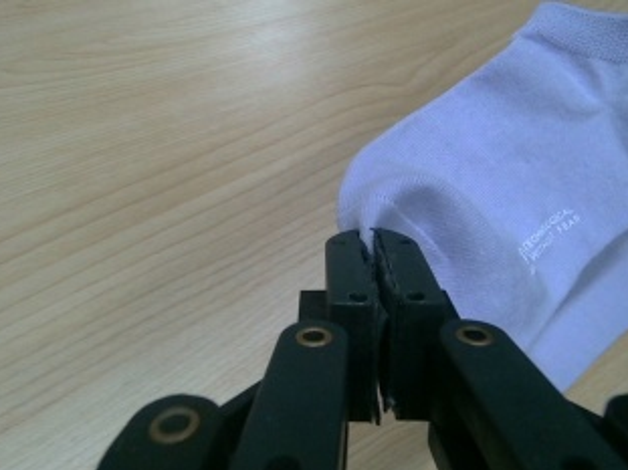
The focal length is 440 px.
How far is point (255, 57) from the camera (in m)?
0.258
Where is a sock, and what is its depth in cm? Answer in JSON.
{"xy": [528, 166], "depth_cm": 14.6}
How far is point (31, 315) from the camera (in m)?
0.167
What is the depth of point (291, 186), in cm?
21.4
